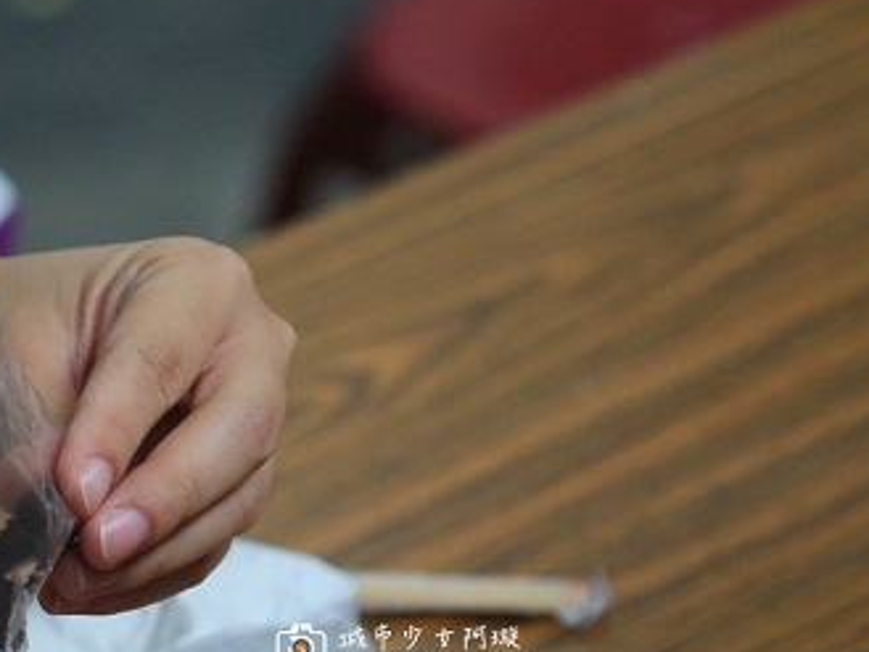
### Give the depth of the wooden stick relative to the camera.
The wooden stick is at a depth of 93.5 centimetres.

